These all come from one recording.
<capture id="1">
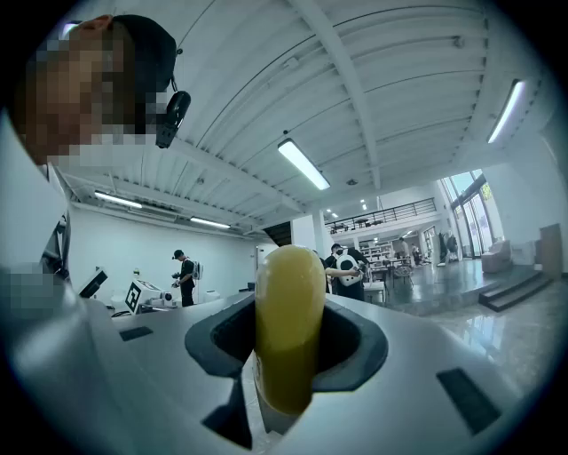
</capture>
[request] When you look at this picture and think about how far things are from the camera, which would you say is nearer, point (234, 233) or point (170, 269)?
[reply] point (170, 269)
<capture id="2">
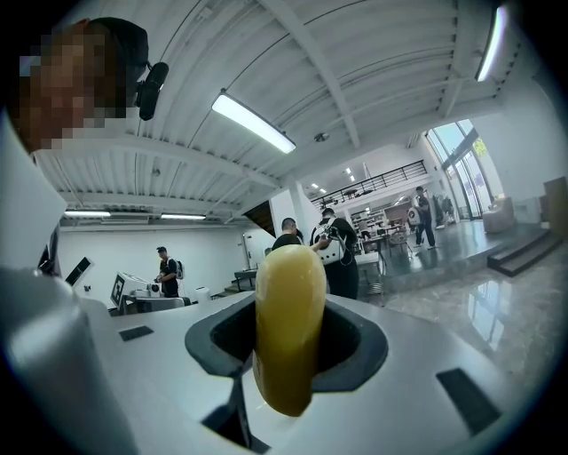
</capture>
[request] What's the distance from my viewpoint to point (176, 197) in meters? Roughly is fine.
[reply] roughly 2.6 meters
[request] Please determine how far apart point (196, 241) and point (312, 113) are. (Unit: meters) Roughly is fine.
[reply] roughly 4.8 meters
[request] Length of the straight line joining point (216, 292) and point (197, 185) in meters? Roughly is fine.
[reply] roughly 3.7 meters
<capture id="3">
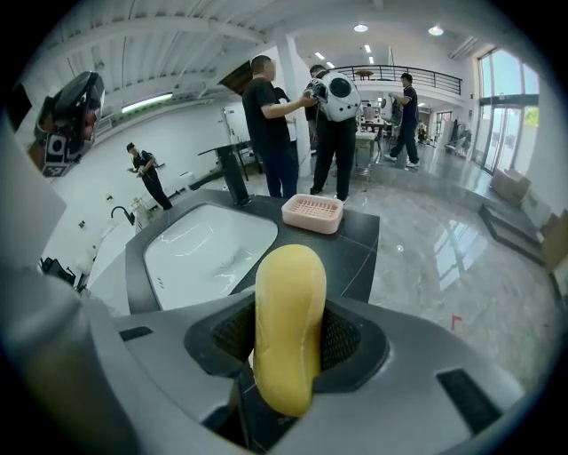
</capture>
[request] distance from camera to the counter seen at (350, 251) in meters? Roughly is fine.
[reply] roughly 0.2 meters
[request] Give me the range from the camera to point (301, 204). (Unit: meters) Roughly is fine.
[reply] roughly 0.3 meters
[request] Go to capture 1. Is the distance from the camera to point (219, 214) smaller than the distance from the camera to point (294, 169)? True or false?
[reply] false
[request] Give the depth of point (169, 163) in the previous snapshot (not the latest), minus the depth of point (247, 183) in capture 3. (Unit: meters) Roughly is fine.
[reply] -1.2 meters
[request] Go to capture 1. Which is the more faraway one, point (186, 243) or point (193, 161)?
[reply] point (186, 243)
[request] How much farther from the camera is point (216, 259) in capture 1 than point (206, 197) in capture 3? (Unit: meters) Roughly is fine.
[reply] 4.0 meters
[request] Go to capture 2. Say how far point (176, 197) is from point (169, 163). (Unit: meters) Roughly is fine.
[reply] roughly 1.3 meters
